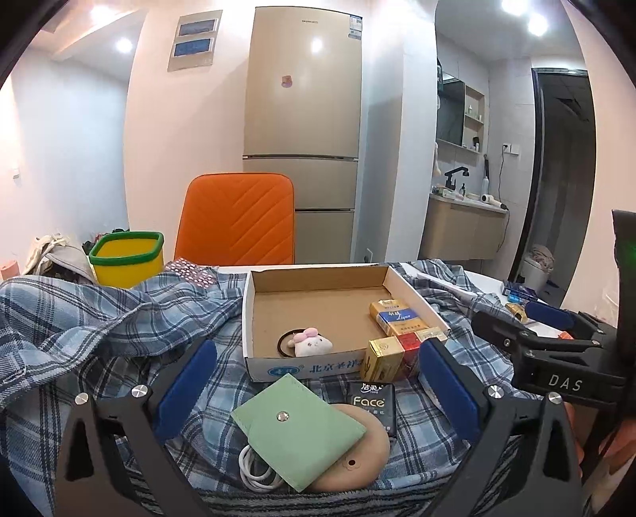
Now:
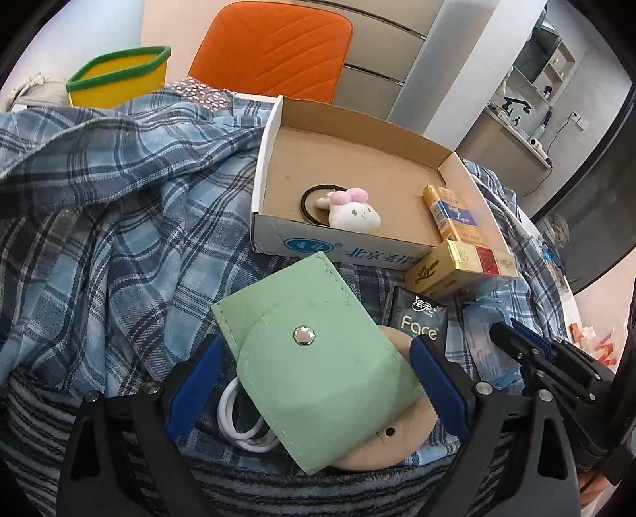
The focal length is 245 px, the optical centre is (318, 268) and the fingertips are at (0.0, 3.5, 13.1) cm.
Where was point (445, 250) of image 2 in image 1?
[369, 348]
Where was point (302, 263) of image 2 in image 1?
[278, 381]
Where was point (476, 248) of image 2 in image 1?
[396, 338]
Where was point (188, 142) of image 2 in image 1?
[195, 316]
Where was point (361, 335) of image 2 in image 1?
[316, 410]
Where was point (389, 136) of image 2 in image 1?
[335, 277]
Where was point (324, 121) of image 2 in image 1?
[285, 282]
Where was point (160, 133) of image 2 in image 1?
[175, 311]
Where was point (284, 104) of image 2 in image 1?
[254, 277]
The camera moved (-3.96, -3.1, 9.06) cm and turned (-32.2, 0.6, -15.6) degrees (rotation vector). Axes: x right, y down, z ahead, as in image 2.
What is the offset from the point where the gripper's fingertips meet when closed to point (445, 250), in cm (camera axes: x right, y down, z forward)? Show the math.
In image 1: (369, 348)
Lens distortion: too large to triangulate
Estimated depth ≈ 14.2 cm
Right of the camera ≈ 8.1 cm
Down from the camera ≈ -1.1 cm
Offset = (right, down, depth) - fingertips = (8.1, -1.1, 14.2) - (0.0, 3.5, 13.1) = (8.1, -4.6, 1.1) cm
Would closing now pinch that exact spot? no
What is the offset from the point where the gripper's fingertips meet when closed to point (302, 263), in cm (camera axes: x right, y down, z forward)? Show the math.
In image 1: (278, 381)
Lens distortion: too large to triangulate
Estimated depth ≈ 13.6 cm
Right of the camera = (x - centre x) × depth / focal length = (302 - 318) × 13.6 / 245 = -0.9 cm
Down from the camera = (y - centre y) × depth / focal length = (263 - 268) × 13.6 / 245 = -0.3 cm
Offset = (right, down, depth) - fingertips = (-0.9, -0.3, 13.6) - (0.0, 3.5, 13.1) = (-0.9, -3.8, 0.5) cm
Would closing now pinch that exact spot? no
